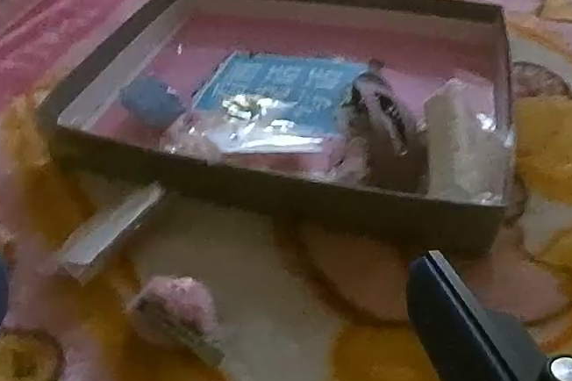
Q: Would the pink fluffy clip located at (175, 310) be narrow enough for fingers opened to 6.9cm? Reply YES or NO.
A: YES
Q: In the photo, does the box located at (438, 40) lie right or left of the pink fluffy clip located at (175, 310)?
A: right
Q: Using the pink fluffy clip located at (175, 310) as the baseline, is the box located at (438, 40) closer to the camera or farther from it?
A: farther
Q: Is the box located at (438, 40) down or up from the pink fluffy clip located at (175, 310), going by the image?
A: up
